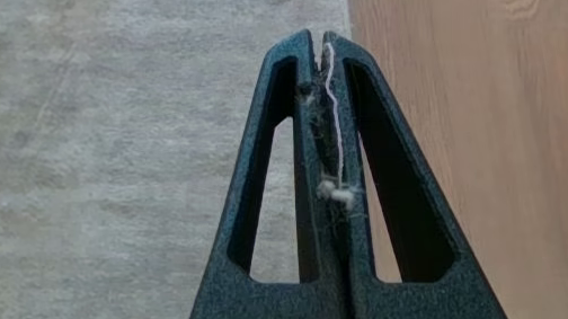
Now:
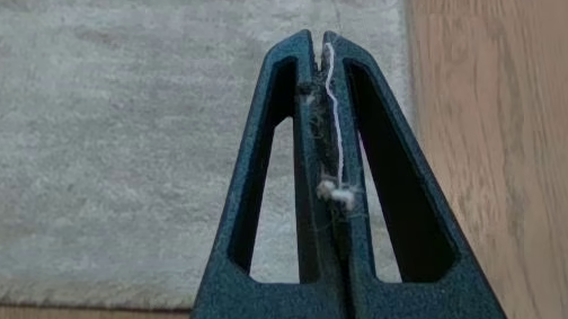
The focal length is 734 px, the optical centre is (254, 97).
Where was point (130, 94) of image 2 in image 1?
[144, 255]
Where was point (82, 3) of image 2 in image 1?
[106, 181]
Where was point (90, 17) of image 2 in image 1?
[112, 192]
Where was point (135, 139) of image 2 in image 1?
[149, 292]
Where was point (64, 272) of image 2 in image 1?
out of view
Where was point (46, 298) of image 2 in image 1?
out of view
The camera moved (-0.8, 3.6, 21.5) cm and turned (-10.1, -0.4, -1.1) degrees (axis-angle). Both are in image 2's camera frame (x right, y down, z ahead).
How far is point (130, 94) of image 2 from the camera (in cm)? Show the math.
Same point in image 1: (144, 255)
Lens distortion: small
Without the rotation = (144, 255) rotated by (10.1, 0.4, 1.1) degrees = (150, 121)
Disparity in y = 121 - 94 = 27 px
Pixels from centre = 121 - 97 = 24 px
Depth = (focal length · move down - pixels from centre · move ahead) / disparity = (734 · 3.6 - 24 · 21.5) / 27 = (2642.4 - 516) / 27 = 2126.4 / 27 = 78.8 cm
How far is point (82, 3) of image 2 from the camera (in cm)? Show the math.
Same point in image 1: (106, 181)
Lens distortion: small
Without the rotation = (106, 181) rotated by (10.1, 0.4, 1.1) degrees = (112, 48)
Disparity in y = 48 - 3 = 45 px
Pixels from centre = 48 - 97 = -49 px
Depth = (focal length · move down - pixels from centre · move ahead) / disparity = (734 · 3.6 - (-49) · 21.5) / 45 = (2642.4 - (-1053.5)) / 45 = 3695.9 / 45 = 82.1 cm
